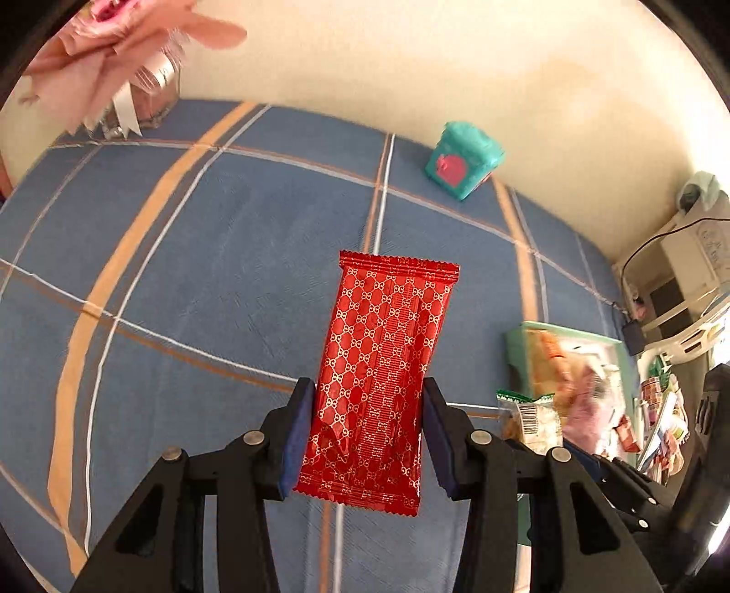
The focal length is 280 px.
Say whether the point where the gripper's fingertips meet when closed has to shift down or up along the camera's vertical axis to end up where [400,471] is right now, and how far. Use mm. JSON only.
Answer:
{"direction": "down", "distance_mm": 28}

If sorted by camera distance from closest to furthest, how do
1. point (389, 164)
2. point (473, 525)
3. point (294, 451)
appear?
point (473, 525) < point (294, 451) < point (389, 164)

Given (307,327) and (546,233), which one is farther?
(546,233)

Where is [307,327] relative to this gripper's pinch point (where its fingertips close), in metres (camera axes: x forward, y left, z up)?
(0.069, 0.040, 0.025)

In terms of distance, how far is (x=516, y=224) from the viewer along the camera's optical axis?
1.145ft

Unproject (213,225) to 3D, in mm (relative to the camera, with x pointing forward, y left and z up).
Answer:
(208, 129, 76)

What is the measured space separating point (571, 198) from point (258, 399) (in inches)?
24.47

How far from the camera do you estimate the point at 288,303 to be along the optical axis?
20.2 cm

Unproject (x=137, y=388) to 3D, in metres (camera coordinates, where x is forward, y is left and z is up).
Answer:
(0.140, 0.155, -0.052)

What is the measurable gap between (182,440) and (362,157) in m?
0.337

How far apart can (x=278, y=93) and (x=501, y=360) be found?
19.06 inches

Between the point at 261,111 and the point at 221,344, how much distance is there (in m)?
0.337

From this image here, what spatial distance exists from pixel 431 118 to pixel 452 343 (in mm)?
362

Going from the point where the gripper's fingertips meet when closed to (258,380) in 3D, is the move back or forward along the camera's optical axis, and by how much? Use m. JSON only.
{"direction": "forward", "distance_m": 0.042}

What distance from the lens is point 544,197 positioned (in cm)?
43.1

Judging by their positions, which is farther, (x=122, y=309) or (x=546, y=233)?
(x=546, y=233)

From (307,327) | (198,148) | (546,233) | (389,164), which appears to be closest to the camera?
(307,327)

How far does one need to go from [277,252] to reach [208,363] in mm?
103

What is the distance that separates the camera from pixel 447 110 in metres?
0.342

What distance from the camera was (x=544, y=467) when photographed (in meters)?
0.062

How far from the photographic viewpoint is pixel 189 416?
0.147 metres

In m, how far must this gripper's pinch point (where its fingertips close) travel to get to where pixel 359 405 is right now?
0.024

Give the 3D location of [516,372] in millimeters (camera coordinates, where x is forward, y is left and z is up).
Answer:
(238, -147, -57)

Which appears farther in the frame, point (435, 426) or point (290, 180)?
point (290, 180)

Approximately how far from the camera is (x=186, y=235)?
0.645ft

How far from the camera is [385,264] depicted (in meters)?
0.121

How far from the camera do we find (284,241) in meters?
0.221
